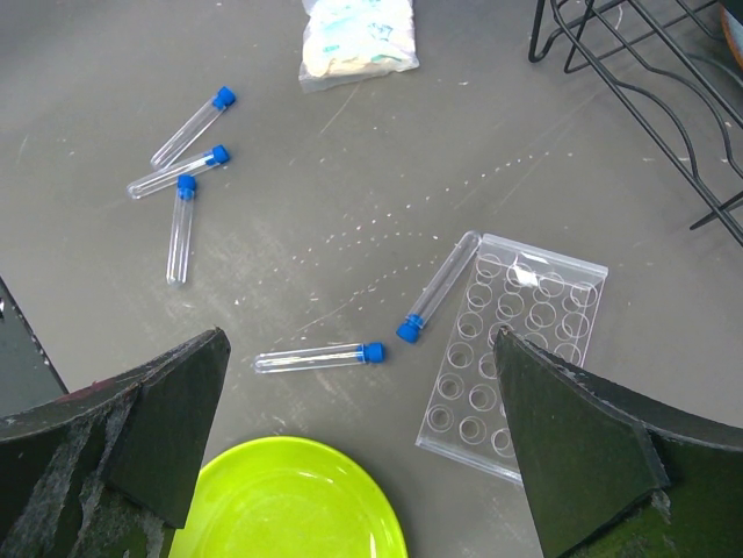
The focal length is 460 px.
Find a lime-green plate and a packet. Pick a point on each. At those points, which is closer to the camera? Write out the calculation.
Lime-green plate: at (291, 501), depth ≈ 28.1 cm
Packet: at (356, 35), depth ≈ 35.3 cm
Comparison: 28.1 < 35.3
Closer: lime-green plate
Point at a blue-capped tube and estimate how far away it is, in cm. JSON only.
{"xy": [319, 357], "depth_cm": 30.7}
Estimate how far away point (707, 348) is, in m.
0.277
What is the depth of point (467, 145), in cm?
33.7
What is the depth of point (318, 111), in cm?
36.2
